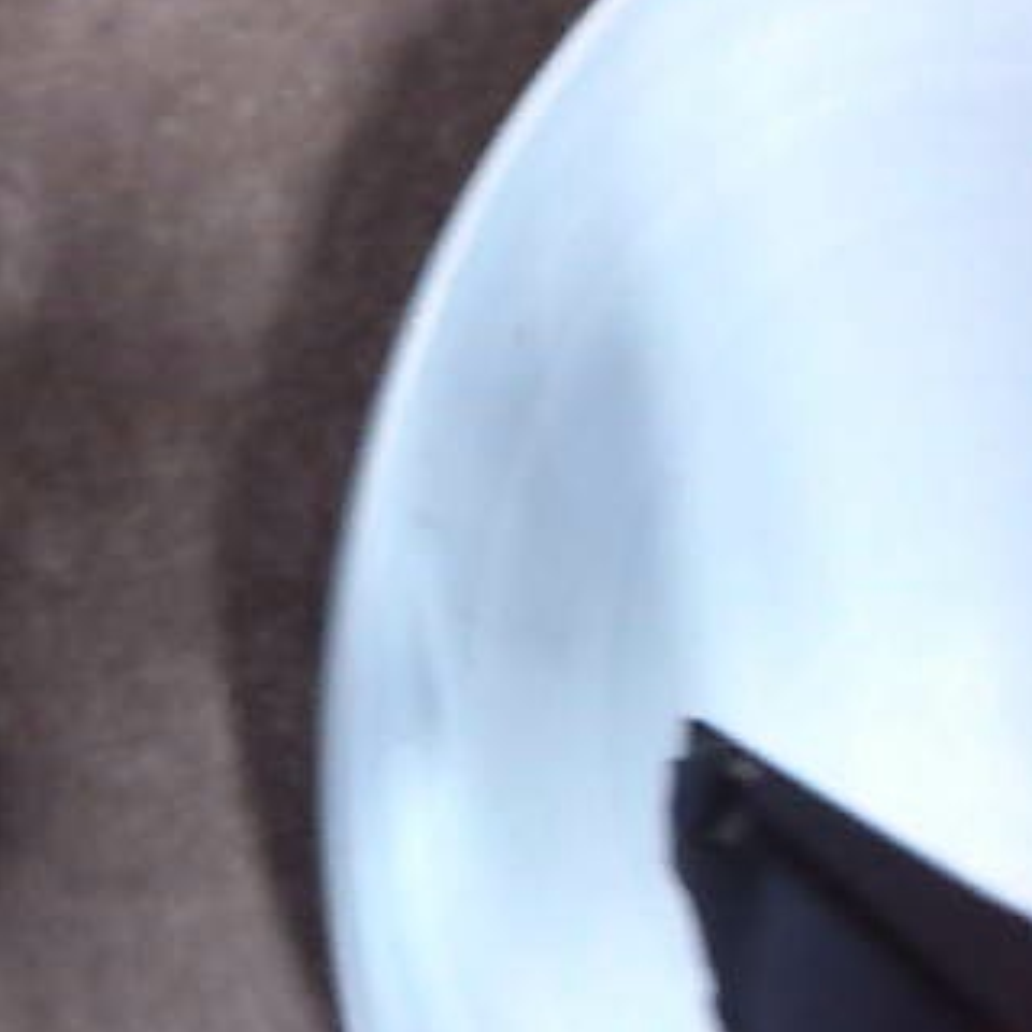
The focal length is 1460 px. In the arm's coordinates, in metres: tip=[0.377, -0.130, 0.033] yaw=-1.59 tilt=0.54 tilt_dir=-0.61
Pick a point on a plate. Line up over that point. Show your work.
Plate: at (859, 404)
Where the gripper would land: (321, 824)
Offset right in the picture ≈ 0.074 m
Offset up in the picture ≈ 0.042 m
Picture right, in the arm's axes = (cos(yaw), sin(yaw)) = (cos(-1.59), sin(-1.59)) = (-0.019, -1.000)
Picture up, in the arm's axes = (-sin(yaw), cos(yaw)) = (1.000, -0.019)
Move = offset right * picture right + offset up * picture up = 0.074 * (-0.019, -1.000) + 0.042 * (1.000, -0.019) = (0.041, -0.075) m
Goal = tip + move = (0.377, -0.130) + (0.041, -0.075) = (0.418, -0.205) m
Length of the move = sqrt(0.041^2 + (-0.075)^2) = 0.085 m
Lined up before the move (within 0.02 m)? 0.085 >= 0.02, so no
